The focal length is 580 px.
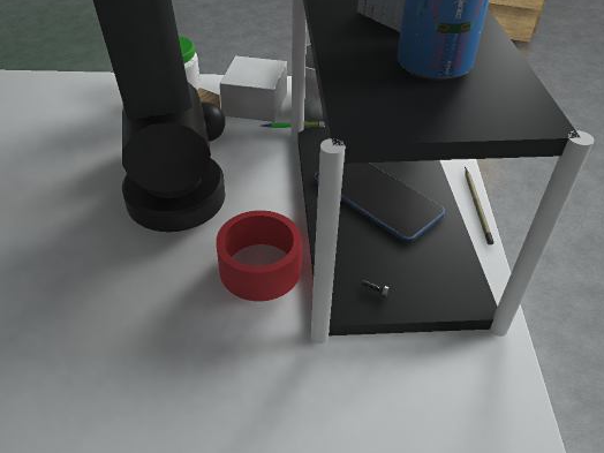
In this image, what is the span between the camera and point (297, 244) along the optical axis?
24.53 inches

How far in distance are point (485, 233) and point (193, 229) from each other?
353 millimetres

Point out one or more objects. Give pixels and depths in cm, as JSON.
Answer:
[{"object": "pen", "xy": [478, 208], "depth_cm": 73.0}, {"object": "phone", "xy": [387, 201], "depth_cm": 70.9}, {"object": "box", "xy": [254, 88], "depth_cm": 83.1}]

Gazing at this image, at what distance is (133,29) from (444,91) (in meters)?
0.293

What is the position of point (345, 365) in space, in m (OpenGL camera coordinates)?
(0.042, -0.137, -0.575)

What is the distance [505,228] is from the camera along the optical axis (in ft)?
5.284

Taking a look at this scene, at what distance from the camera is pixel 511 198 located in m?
1.698

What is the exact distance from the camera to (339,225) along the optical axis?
2.263ft

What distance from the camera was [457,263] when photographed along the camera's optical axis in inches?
25.63

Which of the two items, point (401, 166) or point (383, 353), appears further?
point (401, 166)

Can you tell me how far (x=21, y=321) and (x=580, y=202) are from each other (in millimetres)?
1556

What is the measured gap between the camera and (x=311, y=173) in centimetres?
75.7

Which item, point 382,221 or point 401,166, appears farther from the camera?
point 401,166

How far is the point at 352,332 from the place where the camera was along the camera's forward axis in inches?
23.54

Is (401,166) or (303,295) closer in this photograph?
(303,295)

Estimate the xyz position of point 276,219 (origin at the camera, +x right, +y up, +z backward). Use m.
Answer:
(-0.029, 0.008, -0.652)

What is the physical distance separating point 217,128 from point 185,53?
12.5cm

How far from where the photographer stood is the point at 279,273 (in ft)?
1.986
